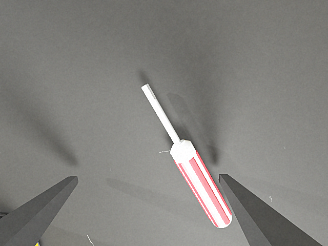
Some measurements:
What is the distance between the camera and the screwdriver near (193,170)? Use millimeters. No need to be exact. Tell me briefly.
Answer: About 101 mm.
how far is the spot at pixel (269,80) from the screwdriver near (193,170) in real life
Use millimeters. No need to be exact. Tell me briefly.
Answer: The distance is about 78 mm.
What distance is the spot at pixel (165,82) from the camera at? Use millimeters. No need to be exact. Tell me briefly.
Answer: The camera is 102 mm from the spot at pixel (165,82).
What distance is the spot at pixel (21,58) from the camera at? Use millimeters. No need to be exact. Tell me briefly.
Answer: The camera is 98 mm from the spot at pixel (21,58).
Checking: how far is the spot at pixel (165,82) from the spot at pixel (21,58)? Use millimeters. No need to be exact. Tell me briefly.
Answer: It comes to 92 mm.
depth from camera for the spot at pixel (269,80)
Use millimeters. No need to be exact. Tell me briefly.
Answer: 103 mm, roughly.
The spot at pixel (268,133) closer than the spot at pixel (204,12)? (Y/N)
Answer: N
